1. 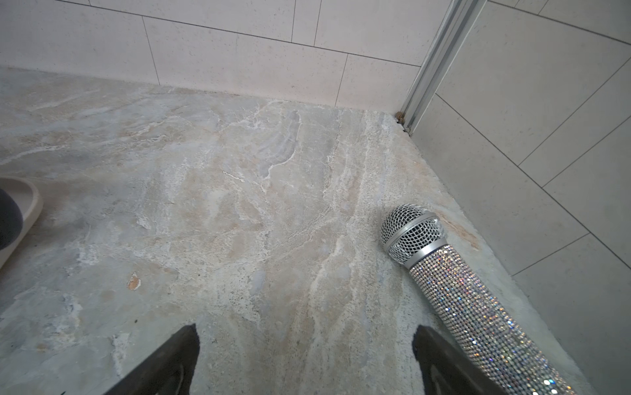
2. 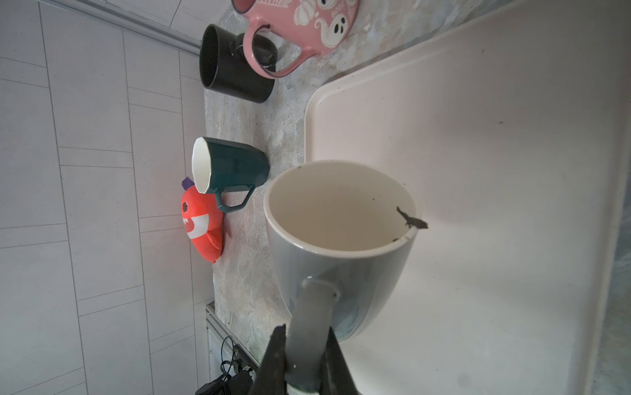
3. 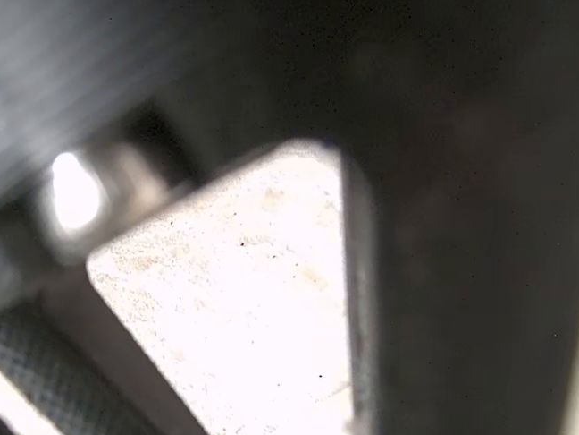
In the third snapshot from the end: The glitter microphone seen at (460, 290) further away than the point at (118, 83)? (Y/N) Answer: N
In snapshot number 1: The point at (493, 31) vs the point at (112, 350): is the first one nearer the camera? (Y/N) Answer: N
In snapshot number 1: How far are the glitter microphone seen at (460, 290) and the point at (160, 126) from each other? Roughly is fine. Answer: about 364 mm
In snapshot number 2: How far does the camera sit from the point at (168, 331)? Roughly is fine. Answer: about 668 mm
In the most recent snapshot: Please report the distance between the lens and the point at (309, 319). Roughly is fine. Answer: about 411 mm
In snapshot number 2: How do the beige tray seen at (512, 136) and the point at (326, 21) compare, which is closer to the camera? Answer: the beige tray seen at (512, 136)
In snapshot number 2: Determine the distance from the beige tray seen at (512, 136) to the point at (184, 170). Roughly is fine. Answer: about 720 mm
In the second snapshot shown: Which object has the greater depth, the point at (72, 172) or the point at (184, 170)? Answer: the point at (184, 170)
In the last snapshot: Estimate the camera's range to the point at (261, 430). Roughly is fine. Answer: about 369 mm
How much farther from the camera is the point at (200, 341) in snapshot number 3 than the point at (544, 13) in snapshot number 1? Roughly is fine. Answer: 180 mm
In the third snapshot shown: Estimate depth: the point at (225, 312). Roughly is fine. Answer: about 417 mm
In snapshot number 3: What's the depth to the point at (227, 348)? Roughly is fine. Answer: about 402 mm
